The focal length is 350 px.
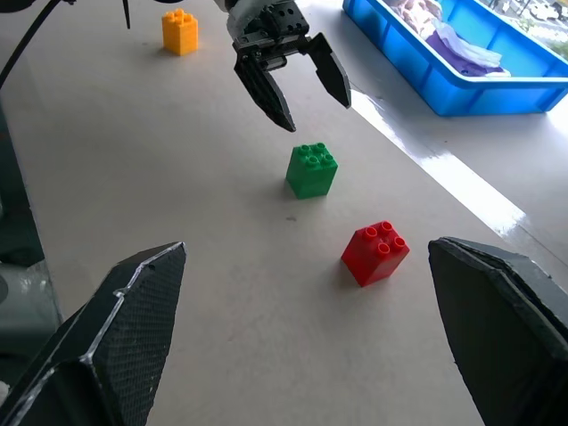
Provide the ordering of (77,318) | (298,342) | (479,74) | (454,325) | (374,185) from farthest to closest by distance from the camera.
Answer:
(479,74) → (374,185) → (298,342) → (454,325) → (77,318)

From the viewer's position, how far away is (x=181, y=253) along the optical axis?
0.331 ft

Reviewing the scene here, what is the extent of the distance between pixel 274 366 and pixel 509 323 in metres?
0.175

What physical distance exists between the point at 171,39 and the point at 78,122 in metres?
0.167

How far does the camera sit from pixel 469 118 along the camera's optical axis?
1.524 ft

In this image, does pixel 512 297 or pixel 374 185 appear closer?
pixel 512 297

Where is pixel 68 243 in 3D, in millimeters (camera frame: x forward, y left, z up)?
(247, 154, -22)

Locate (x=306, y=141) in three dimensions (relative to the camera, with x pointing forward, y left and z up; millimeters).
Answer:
(369, -23, 75)

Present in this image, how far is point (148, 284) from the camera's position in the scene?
0.077m

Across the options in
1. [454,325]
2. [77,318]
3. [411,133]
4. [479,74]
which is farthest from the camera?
[479,74]

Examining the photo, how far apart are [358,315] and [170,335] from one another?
0.606 ft

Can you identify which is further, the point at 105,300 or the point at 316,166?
the point at 316,166

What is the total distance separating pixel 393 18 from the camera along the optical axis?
487 mm

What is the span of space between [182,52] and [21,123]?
199 mm

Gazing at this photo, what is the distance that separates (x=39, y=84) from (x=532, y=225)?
509 mm

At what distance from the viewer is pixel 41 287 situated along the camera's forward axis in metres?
0.384

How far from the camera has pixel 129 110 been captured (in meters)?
0.352

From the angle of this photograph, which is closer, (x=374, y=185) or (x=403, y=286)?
(x=403, y=286)

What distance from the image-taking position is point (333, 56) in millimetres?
316

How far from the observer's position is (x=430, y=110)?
18.05 inches

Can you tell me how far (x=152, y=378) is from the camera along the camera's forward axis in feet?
0.252

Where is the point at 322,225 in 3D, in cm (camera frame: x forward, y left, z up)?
(30.0, -3.3, -1.0)

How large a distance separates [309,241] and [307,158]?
0.231ft
